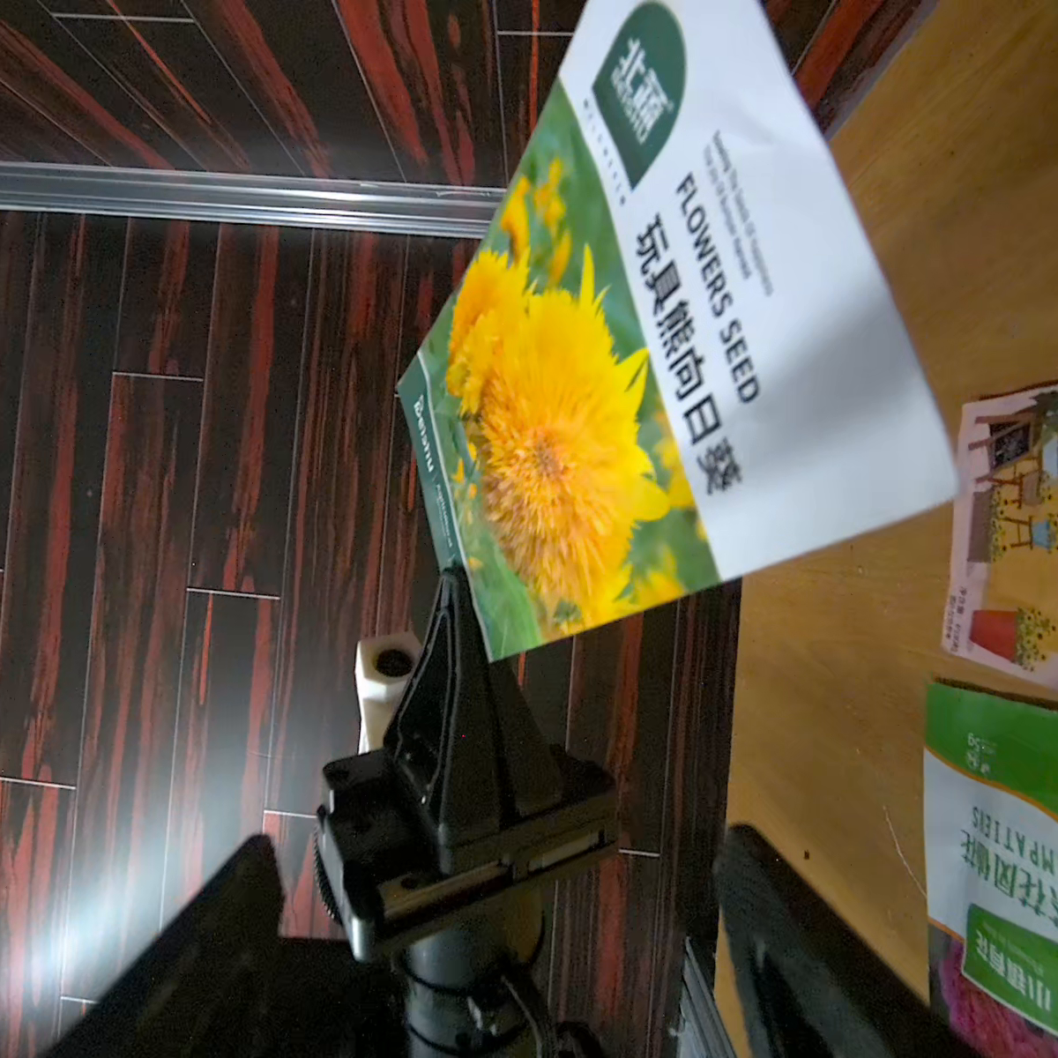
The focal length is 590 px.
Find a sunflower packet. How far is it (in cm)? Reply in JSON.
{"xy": [671, 413], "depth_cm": 11.5}
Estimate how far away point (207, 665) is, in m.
0.69
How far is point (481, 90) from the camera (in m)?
0.48
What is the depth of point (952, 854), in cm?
28.1
